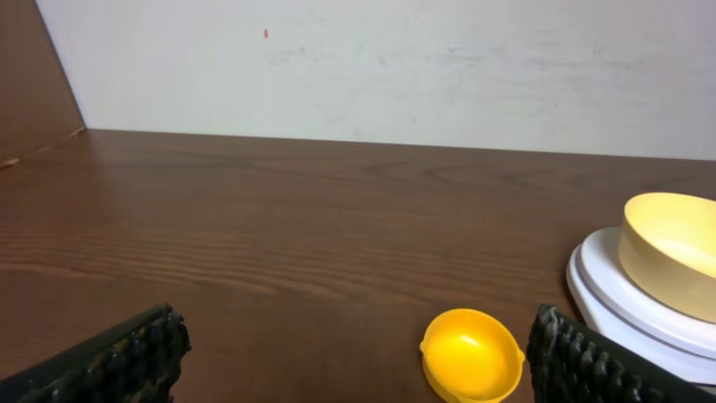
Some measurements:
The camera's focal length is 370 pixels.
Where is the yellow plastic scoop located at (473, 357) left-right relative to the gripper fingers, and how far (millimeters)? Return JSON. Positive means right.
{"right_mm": 82}
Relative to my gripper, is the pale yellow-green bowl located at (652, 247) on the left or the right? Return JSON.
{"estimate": "right"}
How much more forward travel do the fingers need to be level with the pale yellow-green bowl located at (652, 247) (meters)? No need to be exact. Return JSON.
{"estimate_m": 0.15}
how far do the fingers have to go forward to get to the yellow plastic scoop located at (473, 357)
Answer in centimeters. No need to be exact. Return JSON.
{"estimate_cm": 12}
